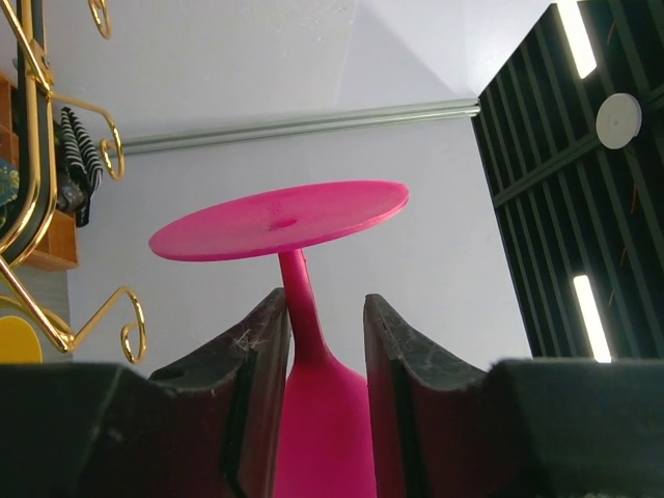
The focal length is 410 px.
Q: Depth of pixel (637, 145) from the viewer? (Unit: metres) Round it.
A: About 1.92 m.
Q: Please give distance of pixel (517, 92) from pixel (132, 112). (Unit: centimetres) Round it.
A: I'd say 239 cm.
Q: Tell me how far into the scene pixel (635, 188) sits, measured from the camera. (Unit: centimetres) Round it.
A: 201 cm or so.
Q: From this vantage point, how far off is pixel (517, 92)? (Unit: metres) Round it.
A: It's roughly 2.47 m from the lens.
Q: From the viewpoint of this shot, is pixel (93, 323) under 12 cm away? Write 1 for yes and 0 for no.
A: 0
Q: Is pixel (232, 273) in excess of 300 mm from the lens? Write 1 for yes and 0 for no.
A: 1
